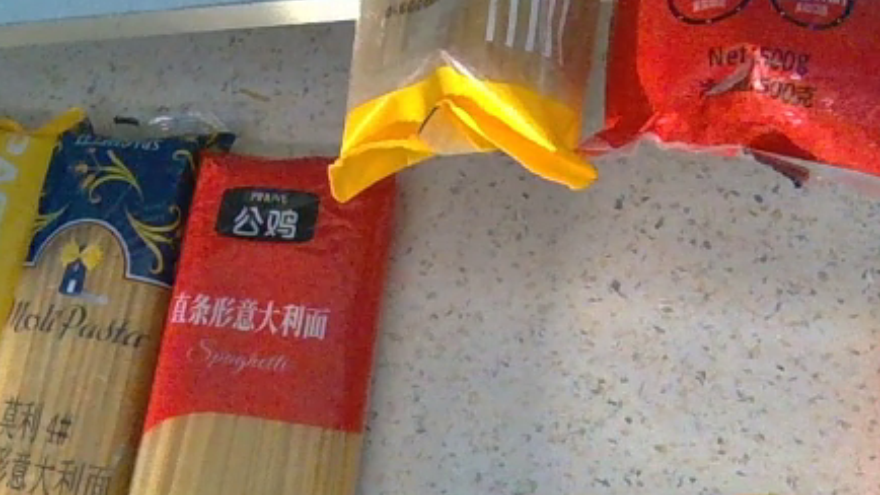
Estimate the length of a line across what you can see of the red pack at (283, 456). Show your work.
Actual size: about 7.9 cm
Opposite edges: (145, 429), (360, 472)
Size in the image = sqrt((360 - 145)^2 + (472 - 429)^2) = 219 px
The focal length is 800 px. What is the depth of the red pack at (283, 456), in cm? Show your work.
Depth = focal length * actual size / size in the image = 800 * 7.9 / 219 = 28.9 cm
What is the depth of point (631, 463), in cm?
26.3
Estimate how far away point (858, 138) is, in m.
0.194
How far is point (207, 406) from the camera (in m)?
0.280
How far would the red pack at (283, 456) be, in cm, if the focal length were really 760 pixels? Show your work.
Depth = focal length * actual size / size in the image = 760 * 7.9 / 219 = 27.4 cm
